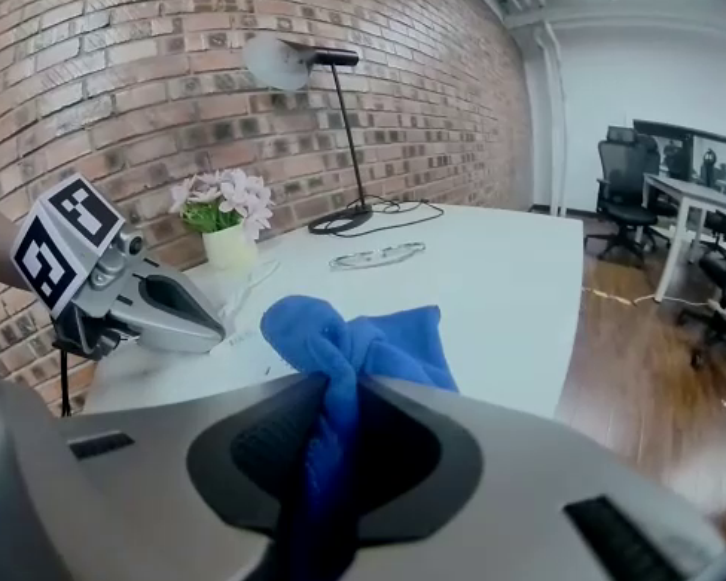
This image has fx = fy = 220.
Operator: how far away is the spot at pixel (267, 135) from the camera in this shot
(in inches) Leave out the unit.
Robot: 17.5
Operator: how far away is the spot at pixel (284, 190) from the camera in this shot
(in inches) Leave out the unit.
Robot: 21.0
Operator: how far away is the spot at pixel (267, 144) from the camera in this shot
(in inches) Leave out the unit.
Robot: 17.9
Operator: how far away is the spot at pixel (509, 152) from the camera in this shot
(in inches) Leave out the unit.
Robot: 65.3
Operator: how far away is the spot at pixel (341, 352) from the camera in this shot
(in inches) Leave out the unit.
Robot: 4.3
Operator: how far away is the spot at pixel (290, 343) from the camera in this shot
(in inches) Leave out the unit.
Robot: 4.5
